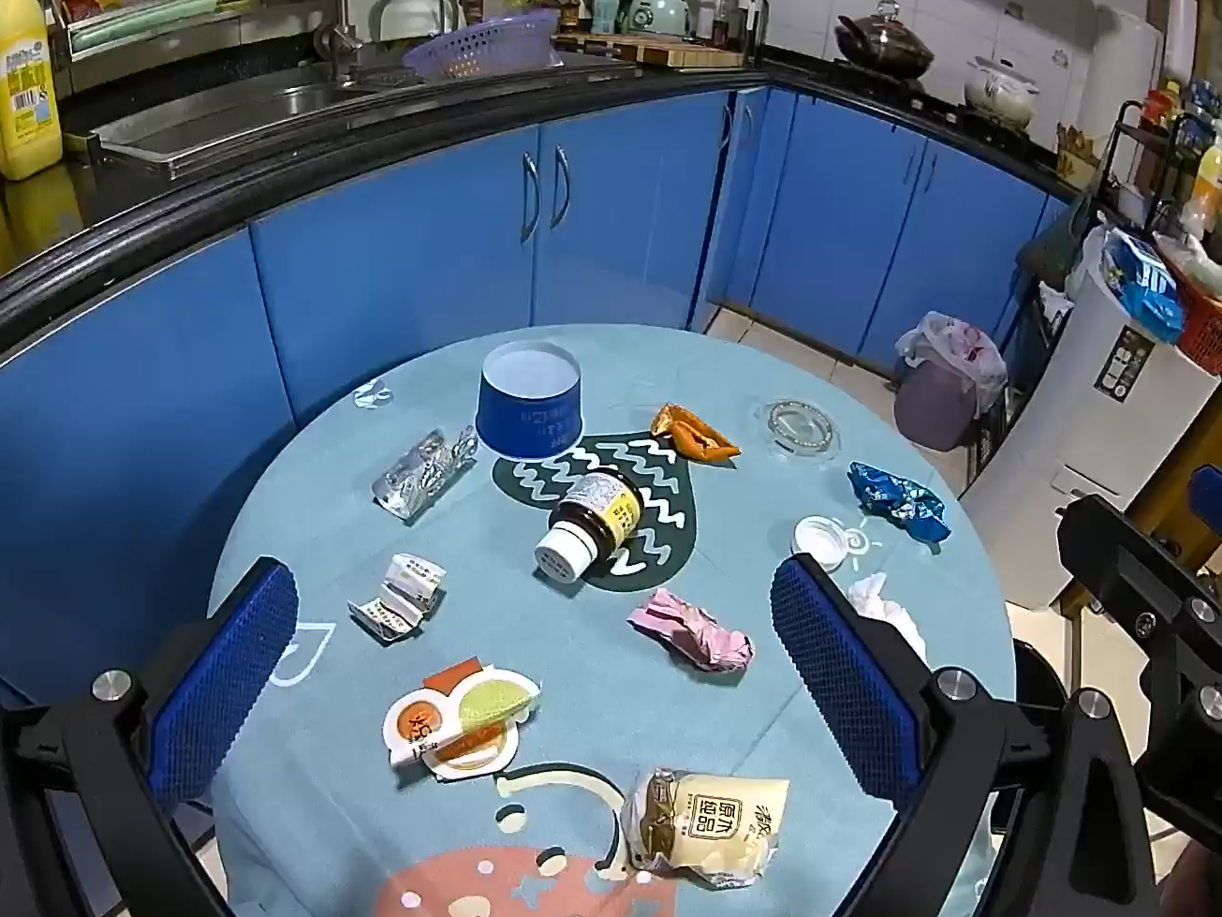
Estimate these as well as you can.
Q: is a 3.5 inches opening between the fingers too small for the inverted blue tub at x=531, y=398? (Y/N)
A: N
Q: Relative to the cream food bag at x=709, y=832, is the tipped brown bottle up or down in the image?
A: up
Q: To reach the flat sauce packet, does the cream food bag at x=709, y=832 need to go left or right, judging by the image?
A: left
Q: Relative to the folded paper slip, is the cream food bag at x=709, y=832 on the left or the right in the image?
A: right
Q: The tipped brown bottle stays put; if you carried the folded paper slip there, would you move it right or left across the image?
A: right
